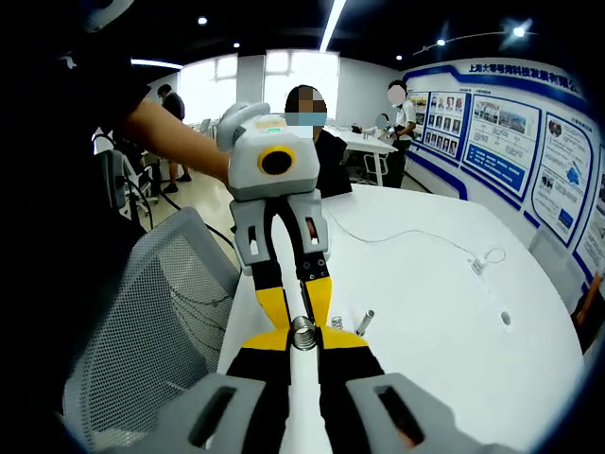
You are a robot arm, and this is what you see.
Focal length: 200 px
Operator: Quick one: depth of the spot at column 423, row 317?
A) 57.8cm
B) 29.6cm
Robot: B)
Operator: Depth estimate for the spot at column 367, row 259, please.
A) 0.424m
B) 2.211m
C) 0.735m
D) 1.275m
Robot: A)
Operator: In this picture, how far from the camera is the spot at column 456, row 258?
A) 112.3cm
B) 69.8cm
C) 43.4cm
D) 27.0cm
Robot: C)
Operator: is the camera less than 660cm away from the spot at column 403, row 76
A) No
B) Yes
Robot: B)
